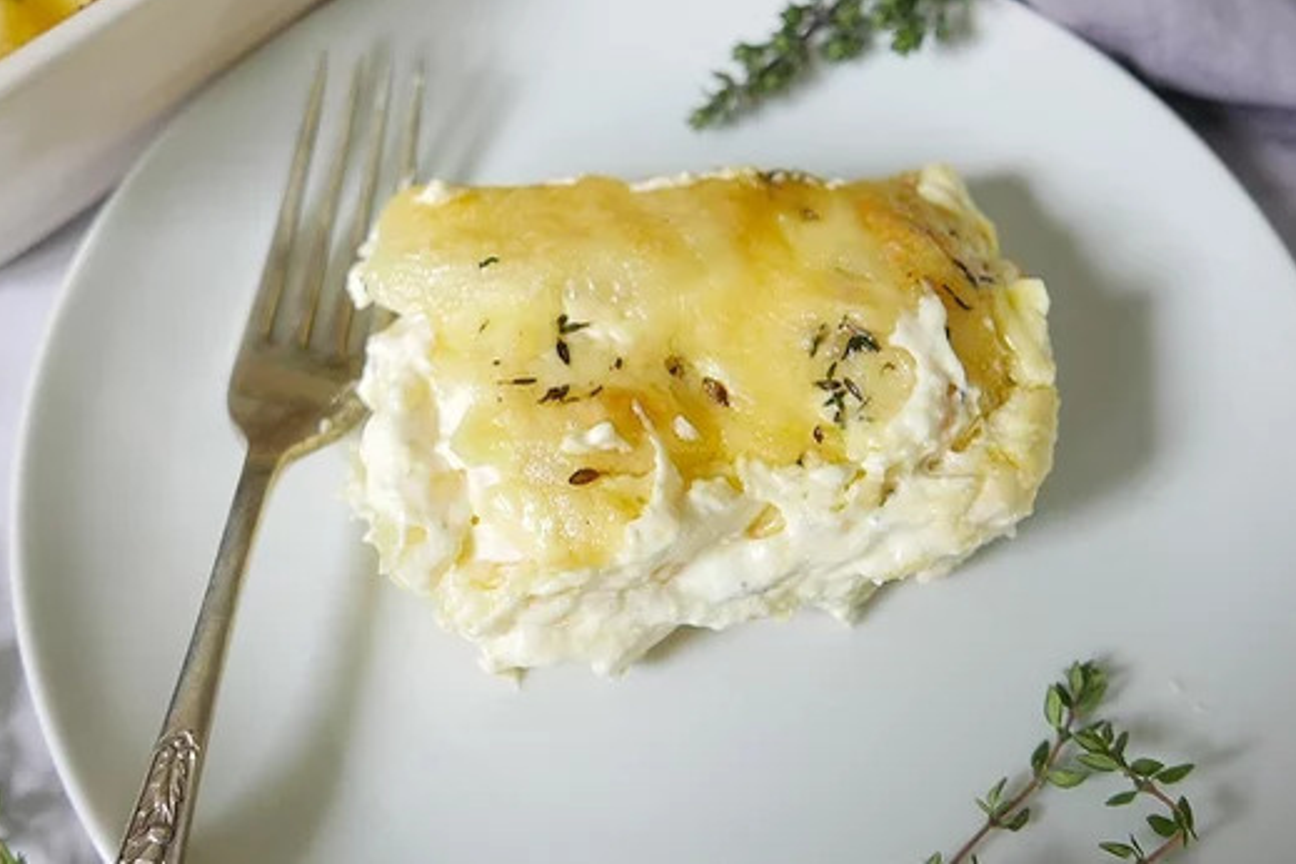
How long is it, the fork tines at column 333, row 211 (cm)?
Answer: 4.7 centimeters
